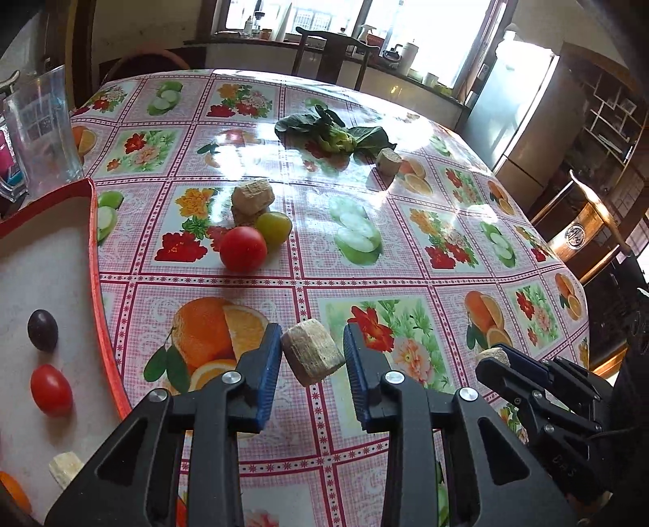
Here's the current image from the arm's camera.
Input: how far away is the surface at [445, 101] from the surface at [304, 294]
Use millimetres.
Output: 1827 mm
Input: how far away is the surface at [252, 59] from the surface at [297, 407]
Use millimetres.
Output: 1590 mm
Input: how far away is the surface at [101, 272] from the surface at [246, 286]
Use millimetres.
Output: 119 mm
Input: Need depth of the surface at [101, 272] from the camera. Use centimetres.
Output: 14.1 cm
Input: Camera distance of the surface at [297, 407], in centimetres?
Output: 12.8 cm
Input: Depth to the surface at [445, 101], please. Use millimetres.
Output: 1257 mm
